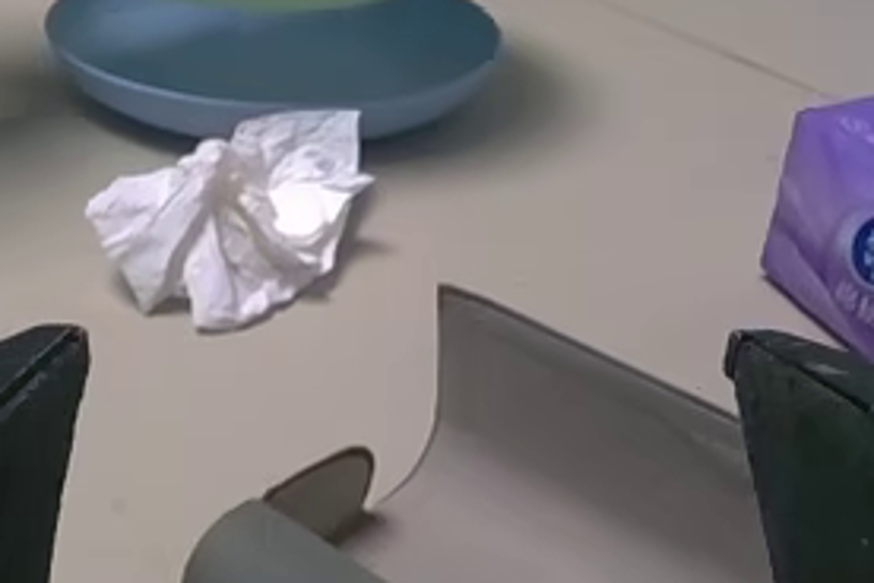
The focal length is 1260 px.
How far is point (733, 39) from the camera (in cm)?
62.6
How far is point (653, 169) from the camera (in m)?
0.48
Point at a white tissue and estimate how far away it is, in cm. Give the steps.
Pixel: (239, 229)
Endpoints: (211, 141), (285, 302)
Apparent span = √((285 − 211)² + (302 − 141)²) = 177 px
Actual span ≈ 5.4 cm
Depth = focal length × actual span ÷ apparent span = 1260 × 5.4 ÷ 177 = 38.4 cm
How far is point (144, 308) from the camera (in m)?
0.37
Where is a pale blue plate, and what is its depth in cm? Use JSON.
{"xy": [182, 64], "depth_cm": 53.6}
